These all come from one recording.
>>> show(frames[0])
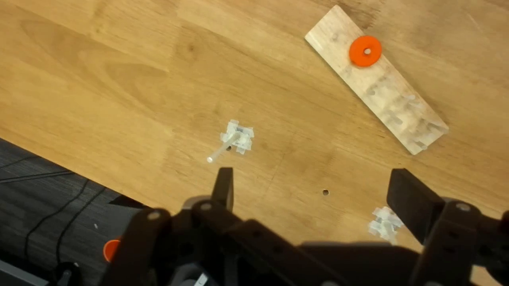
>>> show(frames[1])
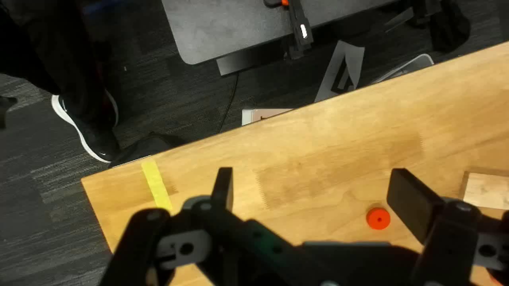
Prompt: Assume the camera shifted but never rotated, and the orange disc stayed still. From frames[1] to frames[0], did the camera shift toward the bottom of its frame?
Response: yes

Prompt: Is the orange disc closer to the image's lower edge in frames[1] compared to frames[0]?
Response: yes

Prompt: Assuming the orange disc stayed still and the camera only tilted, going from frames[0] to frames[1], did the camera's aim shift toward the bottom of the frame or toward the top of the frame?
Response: toward the top of the frame

